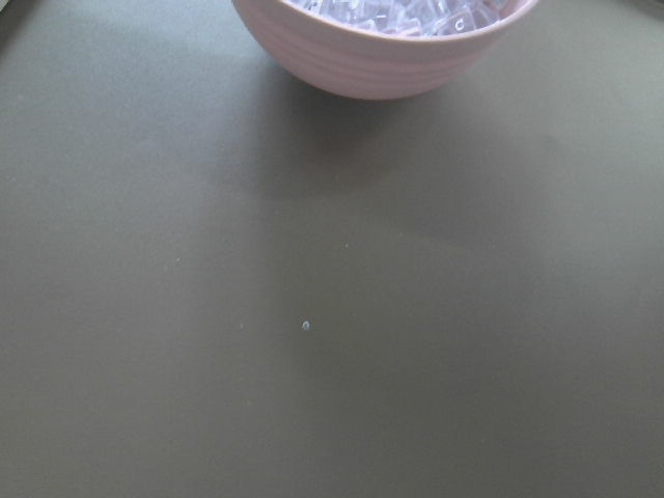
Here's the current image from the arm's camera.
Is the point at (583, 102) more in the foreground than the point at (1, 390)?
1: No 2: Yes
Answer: 1
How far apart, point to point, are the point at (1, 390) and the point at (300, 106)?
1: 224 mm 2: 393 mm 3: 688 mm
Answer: 1
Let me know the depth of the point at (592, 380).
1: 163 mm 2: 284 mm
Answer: 2
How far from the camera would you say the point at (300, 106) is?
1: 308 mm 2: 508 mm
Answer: 1
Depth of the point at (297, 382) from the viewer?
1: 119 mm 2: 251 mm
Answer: 2
